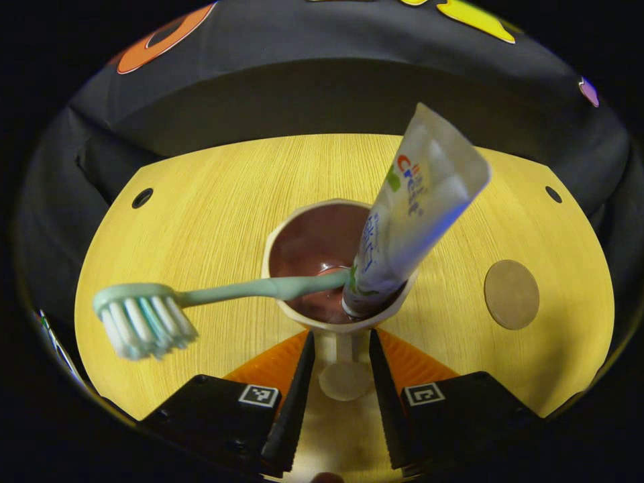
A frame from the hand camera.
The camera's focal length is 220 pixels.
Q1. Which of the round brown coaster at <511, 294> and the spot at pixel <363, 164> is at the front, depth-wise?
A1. The round brown coaster at <511, 294>

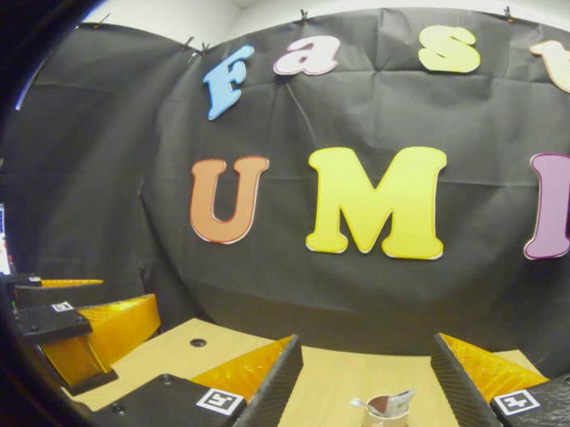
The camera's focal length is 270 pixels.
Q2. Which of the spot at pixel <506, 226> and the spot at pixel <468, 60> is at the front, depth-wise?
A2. The spot at pixel <506, 226>

